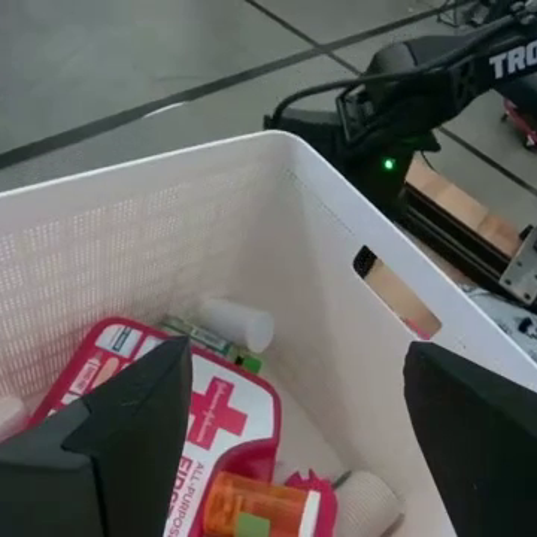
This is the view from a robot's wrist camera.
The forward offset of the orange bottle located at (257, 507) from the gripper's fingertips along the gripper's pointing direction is 12cm.
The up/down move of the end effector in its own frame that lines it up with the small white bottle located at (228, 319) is 12cm down.
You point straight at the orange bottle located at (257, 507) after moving 1cm to the left and 17cm down.
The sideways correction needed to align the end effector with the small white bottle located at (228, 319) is 3cm to the left.
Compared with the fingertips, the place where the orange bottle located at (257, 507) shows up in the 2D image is lower.
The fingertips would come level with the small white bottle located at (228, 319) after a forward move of 27cm.
